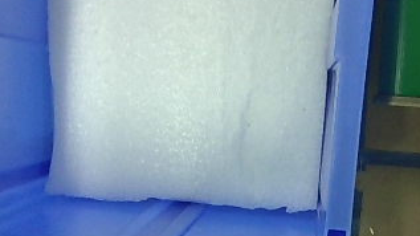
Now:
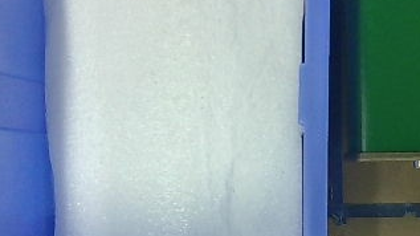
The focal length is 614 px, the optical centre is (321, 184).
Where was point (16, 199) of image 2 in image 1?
[11, 115]
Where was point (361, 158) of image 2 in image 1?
[393, 102]
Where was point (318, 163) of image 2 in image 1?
[352, 105]
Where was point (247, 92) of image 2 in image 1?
[271, 16]
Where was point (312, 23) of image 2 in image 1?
out of view
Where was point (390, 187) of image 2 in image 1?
[416, 135]
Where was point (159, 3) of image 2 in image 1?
out of view
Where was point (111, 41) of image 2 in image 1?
out of view
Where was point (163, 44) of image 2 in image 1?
out of view
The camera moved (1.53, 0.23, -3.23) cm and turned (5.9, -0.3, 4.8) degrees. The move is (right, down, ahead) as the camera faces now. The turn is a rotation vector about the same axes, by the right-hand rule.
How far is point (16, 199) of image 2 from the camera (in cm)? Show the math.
In image 1: (11, 115)
Lens distortion: small
Corrected for the turn = (11, 115) rotated by (-5.9, 0.3, -4.8) degrees = (14, 204)
Disparity in y = 204 − 199 = 5 px, too small to triangulate
Depth ≈ 37.2 cm
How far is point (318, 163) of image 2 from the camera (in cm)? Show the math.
In image 1: (352, 105)
Lens distortion: small
Corrected for the turn = (352, 105) rotated by (-5.9, 0.3, -4.8) degrees = (351, 166)
Disparity in x = 351 − 318 = 33 px
Pixels from centre = 351 − 321 = 30 px
Depth = (focal length × move right − pixels from centre × move ahead) ÷ disparity = (614 × 1.53 − 30 × (-3.23)) ÷ 33 = (939.42 − (-96.9)) ÷ 33 = 1036.32 ÷ 33 = 31.4 cm
